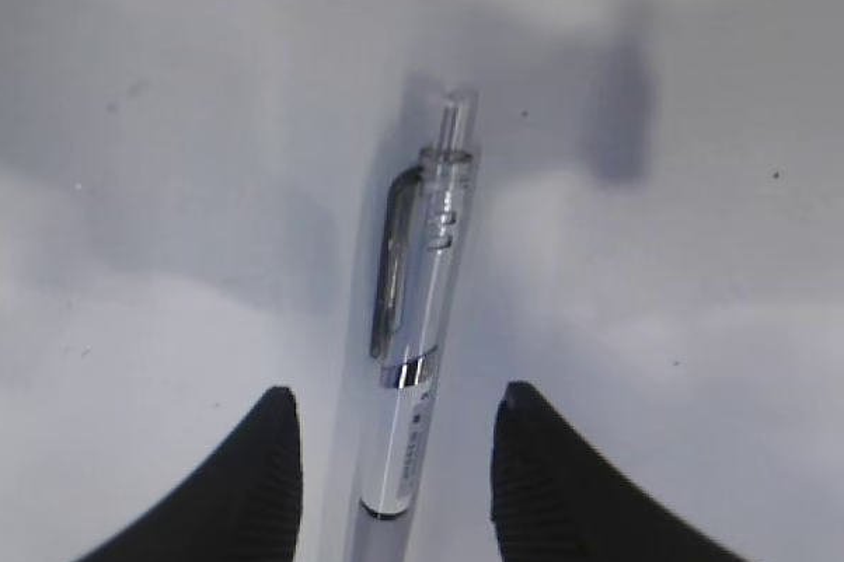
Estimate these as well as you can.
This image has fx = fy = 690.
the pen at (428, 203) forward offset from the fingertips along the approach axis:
3.1 centimetres
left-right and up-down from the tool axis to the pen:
0.8 centimetres to the right, 2.6 centimetres up
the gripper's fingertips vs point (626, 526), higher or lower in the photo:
higher
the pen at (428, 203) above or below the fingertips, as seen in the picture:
above
